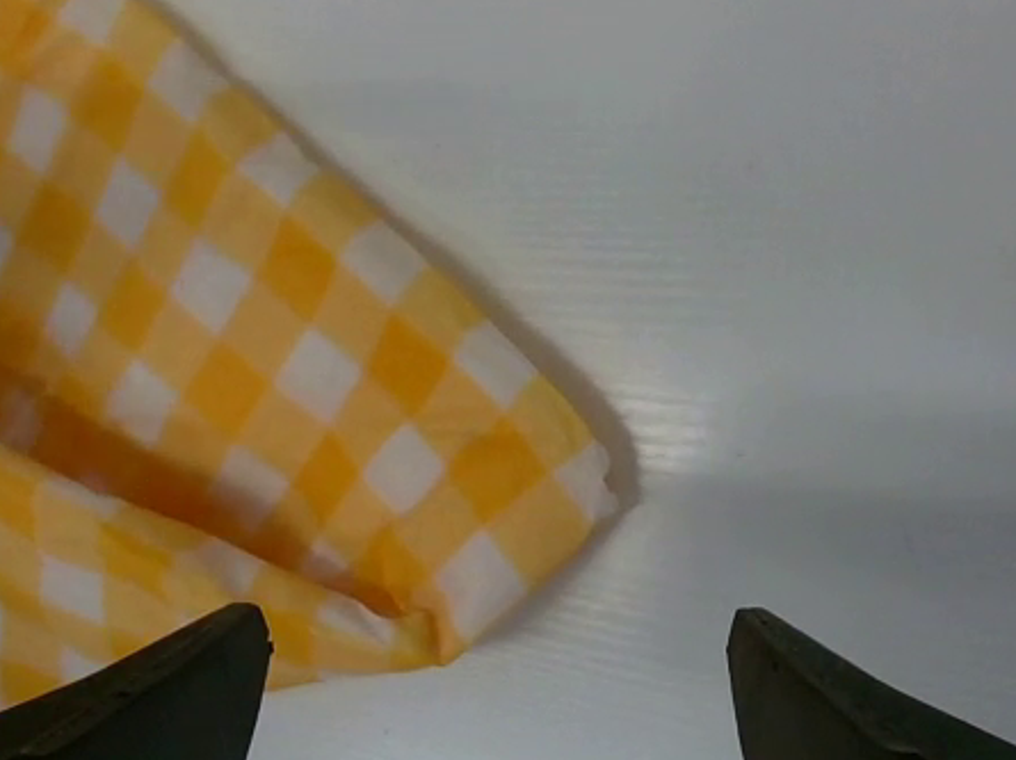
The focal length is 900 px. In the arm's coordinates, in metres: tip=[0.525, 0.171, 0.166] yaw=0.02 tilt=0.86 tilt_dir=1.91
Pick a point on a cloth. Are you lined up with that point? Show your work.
Cloth: at (122, 375)
Spot straight below the gripper: (666, 543)
Offset right in the picture: about -0.182 m
Offset up in the picture: about 0.055 m
Picture right, in the arm's axes = (cos(yaw), sin(yaw)) = (cos(0.02), sin(0.02)) = (1.000, 0.020)
Picture up, in the arm's axes = (-sin(yaw), cos(yaw)) = (-0.020, 1.000)
Move = offset right * picture right + offset up * picture up = -0.182 * (1.000, 0.020) + 0.055 * (-0.020, 1.000) = (-0.183, 0.051) m
Target = tip + move = (0.525, 0.171) + (-0.183, 0.051) = (0.342, 0.222) m
Distance to move = sqrt((-0.183)^2 + 0.051^2) = 0.190 m
Lined up (within 0.02 m)? 0.190 >= 0.02, so no
